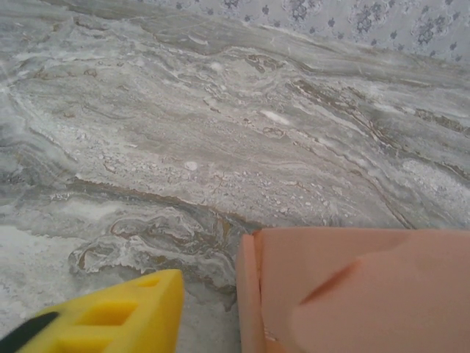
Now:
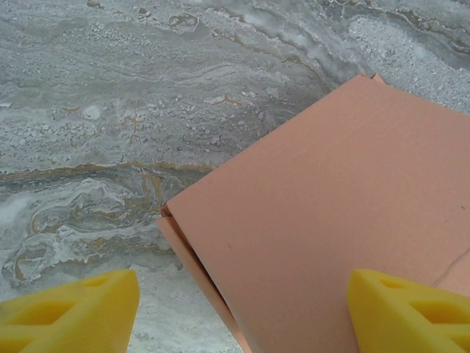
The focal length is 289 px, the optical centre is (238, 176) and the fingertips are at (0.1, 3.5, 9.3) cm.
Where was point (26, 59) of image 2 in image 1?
[159, 125]
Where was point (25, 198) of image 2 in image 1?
[116, 206]
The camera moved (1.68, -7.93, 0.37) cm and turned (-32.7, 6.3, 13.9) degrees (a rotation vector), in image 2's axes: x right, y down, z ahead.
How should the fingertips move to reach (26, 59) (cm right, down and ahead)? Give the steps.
Same point in image 1: (159, 125)
Lens distortion: small
With the camera's turn undone = (159, 125) rotated by (32.7, -6.3, -13.9) degrees = (53, -59)
Parallax in y = -59 - 59 = -118 px
Pixels from centre = -59 - 176 = -235 px
Depth = (focal length * move down - pixels from centre * move ahead) / parallax = (289 * (-7.93) - (-235) * 0.37) / (-118) = (-2291.77 - (-86.95)) / (-118) = -2204.82 / (-118) = 18.7 cm
Right of the camera ~ -14.0 cm
Down from the camera ~ -7.7 cm
Offset = (right, down, depth) - fingertips = (-14.0, -7.7, 18.7) - (0.1, 3.5, 9.3) = (-14.1, -11.2, 9.4) cm
Between the fingers? no
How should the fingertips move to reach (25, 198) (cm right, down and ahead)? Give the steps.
Same point in image 1: (116, 206)
Lens distortion: small
With the camera's turn undone = (116, 206) rotated by (32.7, -6.3, -13.9) degrees = (55, 68)
Parallax in y = 68 - 198 = -130 px
Pixels from centre = 68 - 176 = -108 px
Depth = (focal length * move down - pixels from centre * move ahead) / parallax = (289 * (-7.93) - (-108) * 0.37) / (-130) = (-2291.77 - (-39.96)) / (-130) = -2251.81 / (-130) = 17.3 cm
Right of the camera ~ -12.9 cm
Down from the camera ~ 1.3 cm
Offset = (right, down, depth) - fingertips = (-12.9, 1.3, 17.3) - (0.1, 3.5, 9.3) = (-13.0, -2.2, 8.0) cm
Between the fingers? no
